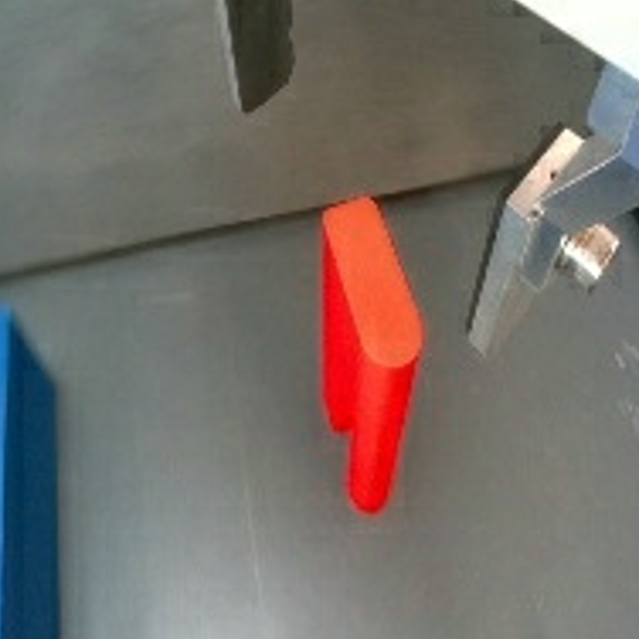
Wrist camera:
The camera sees the spot at pixel <399, 477> at a depth of 252 mm.
The distance from the spot at pixel <399, 477> to the spot at pixel <531, 355> is 90 mm.
Of the pair the spot at pixel <304, 229> and the spot at pixel <273, 463>, the one farther out is the spot at pixel <304, 229>.
The distance from the camera to the spot at pixel <531, 355> is 279 mm.
The camera sees the spot at pixel <317, 56> at a depth of 295 mm.
